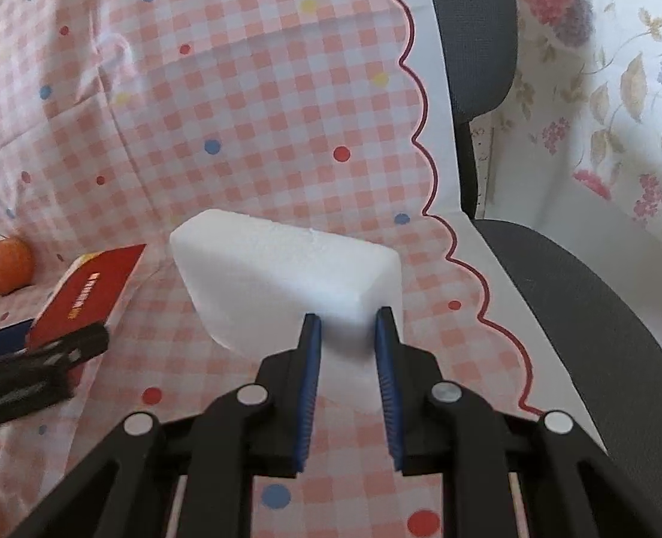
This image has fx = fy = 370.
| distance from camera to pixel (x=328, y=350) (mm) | 125 |
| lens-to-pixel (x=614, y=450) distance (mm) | 135 |
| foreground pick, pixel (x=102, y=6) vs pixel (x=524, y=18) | pixel (x=102, y=6) |
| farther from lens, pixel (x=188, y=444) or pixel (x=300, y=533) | pixel (x=300, y=533) |
